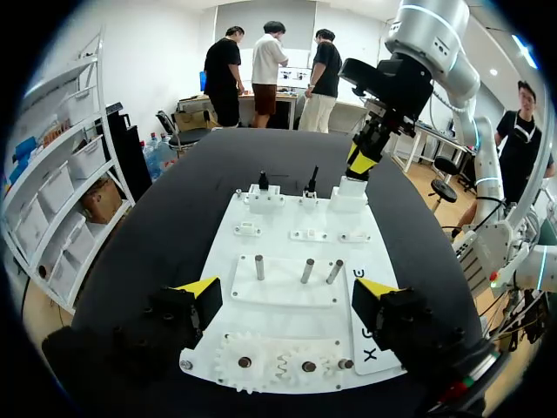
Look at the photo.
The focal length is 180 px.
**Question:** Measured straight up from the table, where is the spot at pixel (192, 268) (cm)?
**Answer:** 0.0

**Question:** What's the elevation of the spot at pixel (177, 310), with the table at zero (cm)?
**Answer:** 12.6

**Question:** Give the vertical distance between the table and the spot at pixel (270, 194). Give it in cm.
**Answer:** 2.5

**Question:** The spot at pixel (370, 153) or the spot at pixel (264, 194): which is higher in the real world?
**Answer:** spot at pixel (370, 153)

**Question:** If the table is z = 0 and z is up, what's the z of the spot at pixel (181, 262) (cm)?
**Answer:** 0.0

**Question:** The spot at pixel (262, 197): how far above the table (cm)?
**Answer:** 2.2

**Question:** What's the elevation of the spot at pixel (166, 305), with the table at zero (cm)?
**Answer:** 12.6

